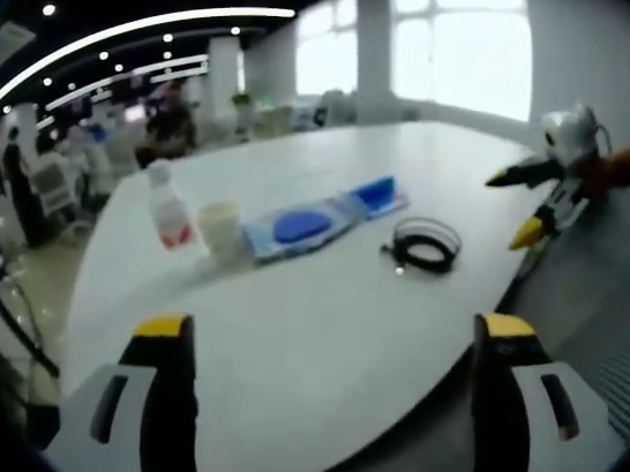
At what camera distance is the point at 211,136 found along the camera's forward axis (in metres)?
2.208

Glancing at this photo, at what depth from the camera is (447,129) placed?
1.507 m

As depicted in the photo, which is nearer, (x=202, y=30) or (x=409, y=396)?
(x=409, y=396)

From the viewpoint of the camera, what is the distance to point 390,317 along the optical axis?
0.905 feet

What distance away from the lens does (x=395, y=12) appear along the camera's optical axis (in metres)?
1.936

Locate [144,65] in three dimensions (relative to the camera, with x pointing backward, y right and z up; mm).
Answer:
(-3634, -4125, 3822)

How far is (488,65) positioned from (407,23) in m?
1.136

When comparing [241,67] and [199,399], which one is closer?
[199,399]

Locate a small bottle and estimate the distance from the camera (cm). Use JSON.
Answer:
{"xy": [167, 208], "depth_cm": 28.2}

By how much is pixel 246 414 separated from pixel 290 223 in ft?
1.069

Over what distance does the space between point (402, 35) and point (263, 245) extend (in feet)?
10.231

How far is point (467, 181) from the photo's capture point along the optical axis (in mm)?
629

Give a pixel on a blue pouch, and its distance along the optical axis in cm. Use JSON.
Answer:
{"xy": [372, 193], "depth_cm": 50.6}

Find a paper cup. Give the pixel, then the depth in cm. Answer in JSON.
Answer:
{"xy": [219, 231], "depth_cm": 34.1}

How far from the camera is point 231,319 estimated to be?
284 mm

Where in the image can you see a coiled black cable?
(427, 246)

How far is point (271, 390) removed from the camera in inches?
8.13

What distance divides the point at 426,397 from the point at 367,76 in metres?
3.476

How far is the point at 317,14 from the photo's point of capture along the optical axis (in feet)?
9.840

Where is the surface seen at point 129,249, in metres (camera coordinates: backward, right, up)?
(-0.406, -0.387, -0.038)

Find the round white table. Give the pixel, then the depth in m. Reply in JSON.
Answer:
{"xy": [332, 326], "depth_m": 0.274}

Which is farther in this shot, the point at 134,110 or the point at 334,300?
the point at 134,110
